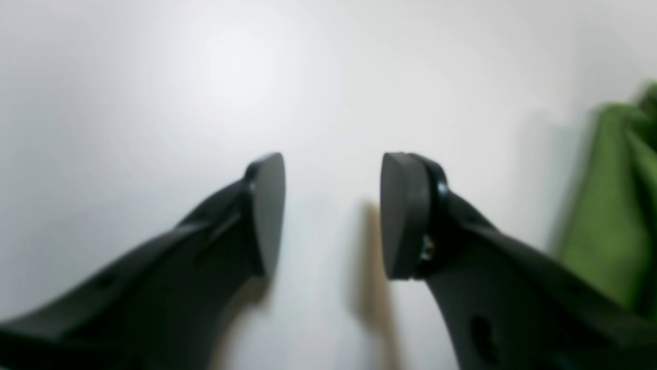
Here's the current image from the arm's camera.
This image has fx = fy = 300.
Which one is deeper in the image, the spot at (600, 56) or the spot at (452, 134)?
(1) the spot at (600, 56) (2) the spot at (452, 134)
(1) the spot at (600, 56)
How far does the camera sit from the spot at (282, 40)?
(1) 148 mm (2) 45 mm (3) 82 mm
(1) 148 mm
Estimate the camera's range to the spot at (133, 50).
(1) 206 mm (2) 129 mm
(2) 129 mm
What's nearer the camera in this picture, the spot at (367, 15) or the spot at (315, 274)?
(1) the spot at (367, 15) (2) the spot at (315, 274)
(2) the spot at (315, 274)
Estimate the distance between the camera and the spot at (261, 28).
(1) 304 mm (2) 70 mm (3) 146 mm
(3) 146 mm
